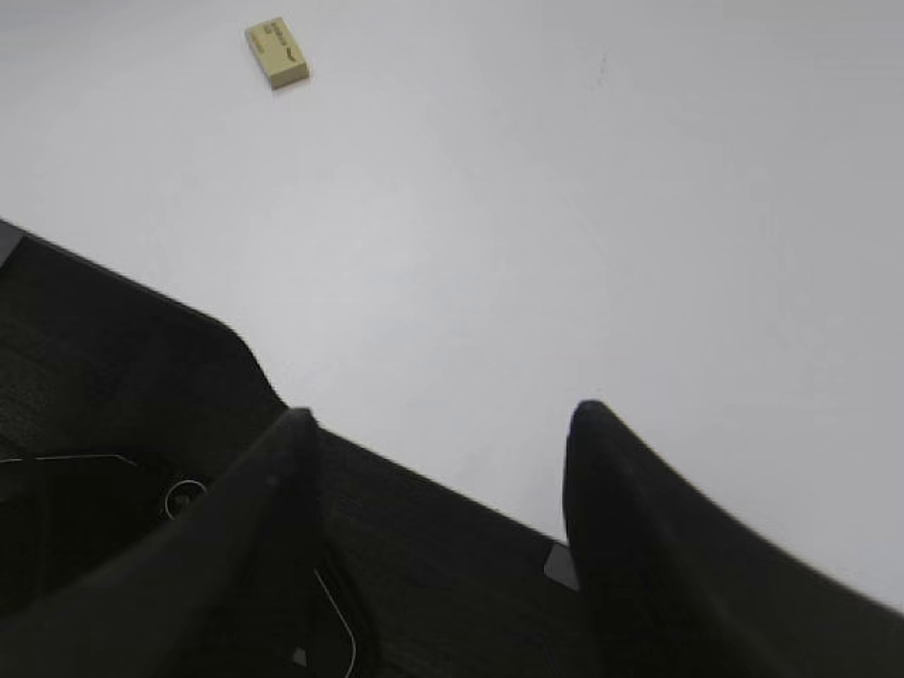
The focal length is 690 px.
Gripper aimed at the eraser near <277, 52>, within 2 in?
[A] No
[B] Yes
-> [A] No
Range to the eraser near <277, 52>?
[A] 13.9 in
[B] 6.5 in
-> [A] 13.9 in
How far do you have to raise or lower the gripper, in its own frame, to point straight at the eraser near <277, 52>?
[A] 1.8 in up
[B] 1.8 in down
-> [A] 1.8 in up
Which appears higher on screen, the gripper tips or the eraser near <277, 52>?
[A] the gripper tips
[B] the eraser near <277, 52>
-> [B] the eraser near <277, 52>
